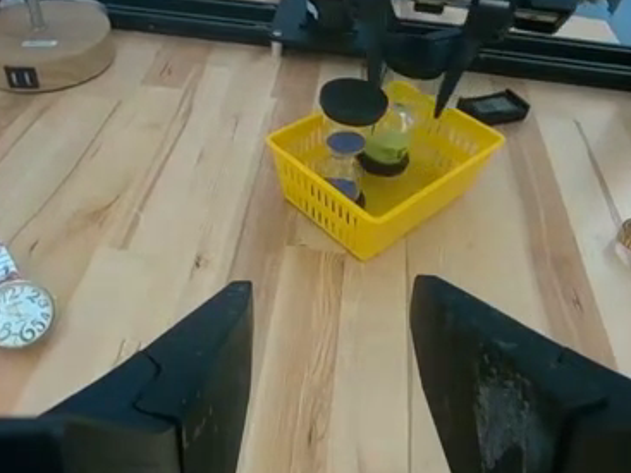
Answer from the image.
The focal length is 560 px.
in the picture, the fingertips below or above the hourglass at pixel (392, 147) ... below
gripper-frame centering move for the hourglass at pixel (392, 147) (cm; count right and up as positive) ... [+7.2, -5.3]
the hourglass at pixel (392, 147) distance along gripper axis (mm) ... 332
